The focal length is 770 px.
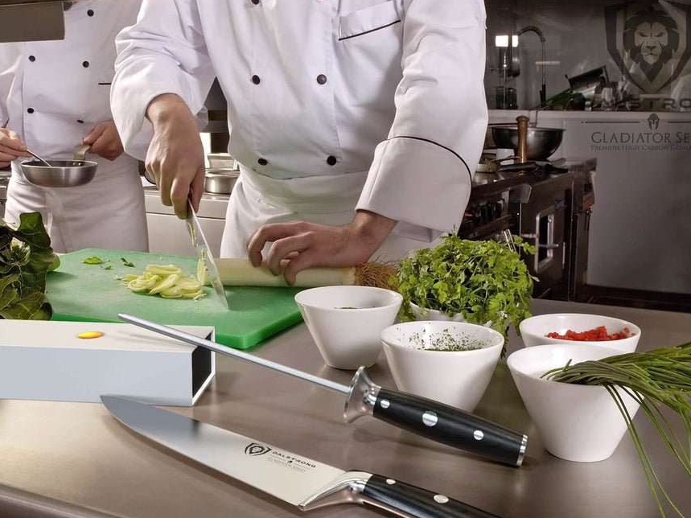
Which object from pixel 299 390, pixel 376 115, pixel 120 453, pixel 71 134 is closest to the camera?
pixel 120 453

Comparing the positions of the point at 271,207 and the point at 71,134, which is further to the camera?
the point at 71,134

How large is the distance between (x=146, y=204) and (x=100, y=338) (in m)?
2.01

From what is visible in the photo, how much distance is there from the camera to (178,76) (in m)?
1.55

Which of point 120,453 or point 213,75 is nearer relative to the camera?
point 120,453

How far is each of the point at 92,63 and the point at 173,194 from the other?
128 cm

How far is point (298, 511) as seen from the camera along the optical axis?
1.87 ft

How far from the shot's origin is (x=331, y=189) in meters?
1.57

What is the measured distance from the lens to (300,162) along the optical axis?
1561 mm

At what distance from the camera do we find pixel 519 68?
454cm

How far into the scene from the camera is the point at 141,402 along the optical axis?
765mm

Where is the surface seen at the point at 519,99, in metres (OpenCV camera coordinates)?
(1.02, -0.94, 4.58)

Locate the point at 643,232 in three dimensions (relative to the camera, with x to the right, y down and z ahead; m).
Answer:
(1.62, -0.15, 4.24)

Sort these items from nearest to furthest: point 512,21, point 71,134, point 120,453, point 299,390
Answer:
1. point 120,453
2. point 299,390
3. point 71,134
4. point 512,21

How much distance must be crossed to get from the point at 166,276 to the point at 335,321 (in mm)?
460

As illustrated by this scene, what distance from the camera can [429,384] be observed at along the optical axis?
693 mm

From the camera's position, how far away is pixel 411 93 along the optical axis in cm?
131

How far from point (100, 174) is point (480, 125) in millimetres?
1438

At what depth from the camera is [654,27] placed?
13.7ft

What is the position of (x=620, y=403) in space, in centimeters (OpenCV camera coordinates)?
(20, 11, 58)

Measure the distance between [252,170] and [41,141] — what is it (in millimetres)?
1029

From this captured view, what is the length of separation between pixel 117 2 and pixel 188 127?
46.3 inches

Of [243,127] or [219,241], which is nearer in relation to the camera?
[243,127]
